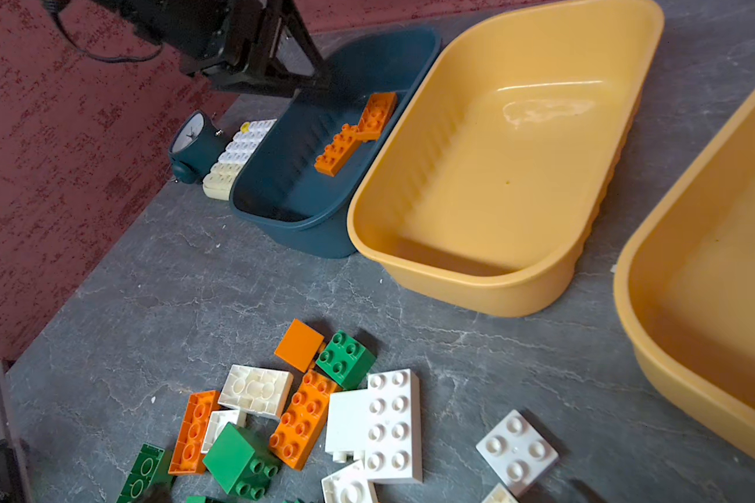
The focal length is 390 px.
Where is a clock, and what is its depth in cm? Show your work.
Pixel: (200, 142)
Edges: (174, 177), (213, 125)
Size in pixels = sqrt((213 - 174)**2 + (177 - 125)**2) = 65 px
Physical size ~ 9.4 cm
Depth = focal length * physical size / size in pixels = 390 * 9.4 / 65 = 56.4 cm
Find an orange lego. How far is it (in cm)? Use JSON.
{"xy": [293, 441], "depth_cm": 29.1}
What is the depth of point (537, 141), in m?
0.330
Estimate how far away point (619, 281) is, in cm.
18.5
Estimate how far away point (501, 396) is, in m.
0.247
